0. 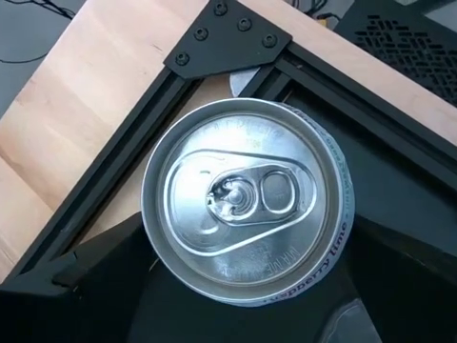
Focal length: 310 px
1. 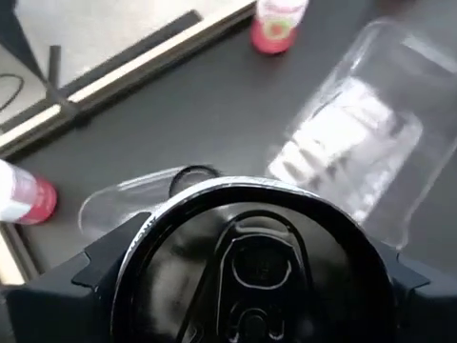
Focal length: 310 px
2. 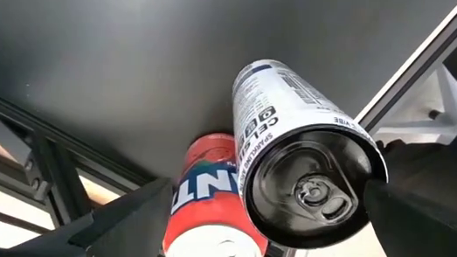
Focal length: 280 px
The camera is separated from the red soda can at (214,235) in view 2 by 15.4 cm.
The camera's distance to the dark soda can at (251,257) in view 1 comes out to 7.9 cm.
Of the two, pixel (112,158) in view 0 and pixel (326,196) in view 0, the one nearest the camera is pixel (326,196) in view 0.
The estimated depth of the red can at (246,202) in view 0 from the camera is 9.3 cm.
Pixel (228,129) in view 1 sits 46.9 cm from the camera.
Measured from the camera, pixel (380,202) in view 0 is 19.3 cm away.
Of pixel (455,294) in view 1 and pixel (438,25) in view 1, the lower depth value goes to pixel (455,294) in view 1.
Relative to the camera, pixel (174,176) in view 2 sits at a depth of 28.1 cm.
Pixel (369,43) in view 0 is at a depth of 45.6 cm.
